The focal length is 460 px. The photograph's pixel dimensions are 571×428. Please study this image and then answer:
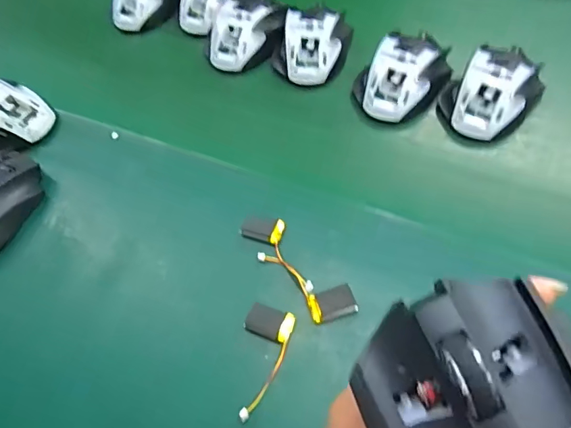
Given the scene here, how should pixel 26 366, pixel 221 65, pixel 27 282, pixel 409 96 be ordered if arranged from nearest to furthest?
pixel 26 366 → pixel 27 282 → pixel 409 96 → pixel 221 65

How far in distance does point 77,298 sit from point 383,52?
0.34 metres

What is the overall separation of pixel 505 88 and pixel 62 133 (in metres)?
0.41

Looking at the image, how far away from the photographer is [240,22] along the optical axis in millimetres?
485

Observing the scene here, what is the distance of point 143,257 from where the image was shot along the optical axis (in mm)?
369

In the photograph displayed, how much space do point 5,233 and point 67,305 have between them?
0.09 meters

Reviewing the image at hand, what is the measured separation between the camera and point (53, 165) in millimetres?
431

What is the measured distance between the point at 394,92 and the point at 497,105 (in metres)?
0.09

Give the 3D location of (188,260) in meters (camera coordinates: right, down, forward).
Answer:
(-0.075, 0.036, 0.361)

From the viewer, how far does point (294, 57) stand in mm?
460

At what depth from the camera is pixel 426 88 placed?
42.1cm

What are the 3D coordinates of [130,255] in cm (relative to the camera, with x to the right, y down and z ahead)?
(-12.3, 3.3, 37.2)

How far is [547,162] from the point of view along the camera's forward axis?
0.39 meters

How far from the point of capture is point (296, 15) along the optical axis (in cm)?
47.4

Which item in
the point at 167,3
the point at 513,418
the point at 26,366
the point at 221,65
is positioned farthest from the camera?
the point at 167,3

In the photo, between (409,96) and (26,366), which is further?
(409,96)

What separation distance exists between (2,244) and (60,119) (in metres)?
0.14

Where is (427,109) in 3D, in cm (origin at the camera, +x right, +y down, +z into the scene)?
(13.4, -9.9, 42.9)

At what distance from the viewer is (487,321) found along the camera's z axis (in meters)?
0.13

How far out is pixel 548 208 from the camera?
1.260ft

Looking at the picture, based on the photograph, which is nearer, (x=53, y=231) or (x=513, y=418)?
(x=513, y=418)

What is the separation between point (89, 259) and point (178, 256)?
7.4cm

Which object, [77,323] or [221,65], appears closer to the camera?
[77,323]
